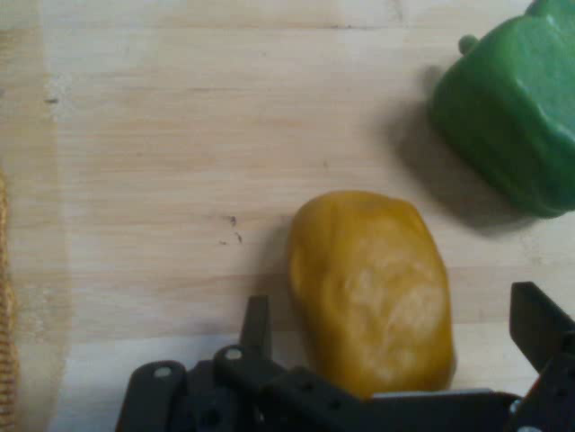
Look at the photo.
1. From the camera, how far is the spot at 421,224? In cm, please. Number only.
19.4
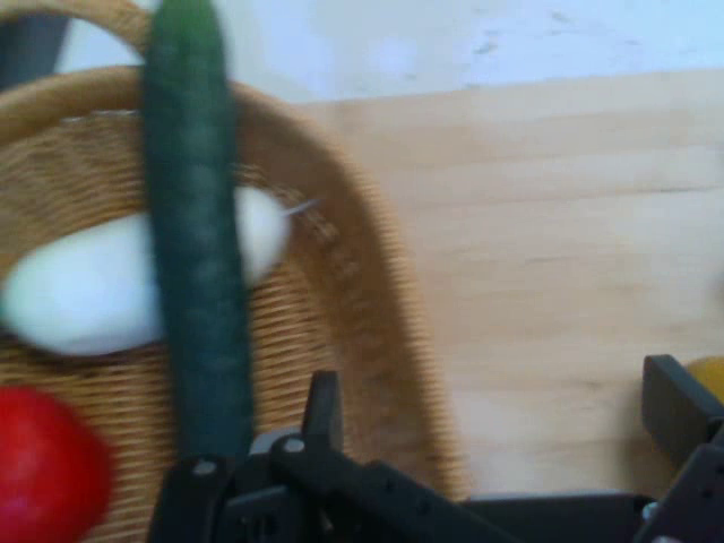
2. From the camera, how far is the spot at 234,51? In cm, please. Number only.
39.2
